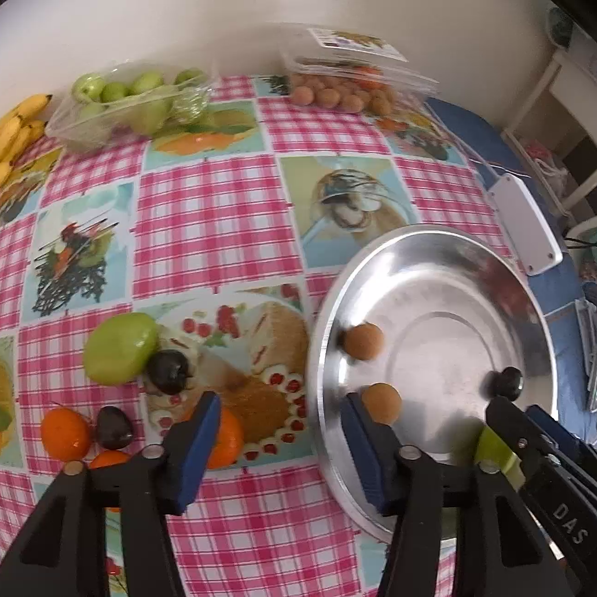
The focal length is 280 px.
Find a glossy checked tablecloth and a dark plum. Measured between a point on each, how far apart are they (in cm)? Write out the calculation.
Glossy checked tablecloth: pixel (205, 211), depth ≈ 20.7 cm
Dark plum: pixel (169, 371), depth ≈ 15.5 cm
Offset in the image plane ≈ 11.7 cm
Depth offset = 20.7 - 15.5 = 5.2 cm
Straight-line distance = sqrt(offset in the image plane^2 + depth offset^2) = sqrt(11.7^2 + 5.2^2) = 12.8 cm
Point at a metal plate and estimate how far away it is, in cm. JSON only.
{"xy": [448, 276], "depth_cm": 20.4}
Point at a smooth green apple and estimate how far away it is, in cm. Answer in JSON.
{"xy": [120, 349], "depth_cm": 14.4}
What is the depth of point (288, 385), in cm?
17.8
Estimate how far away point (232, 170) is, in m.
0.219
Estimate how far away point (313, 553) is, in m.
0.145
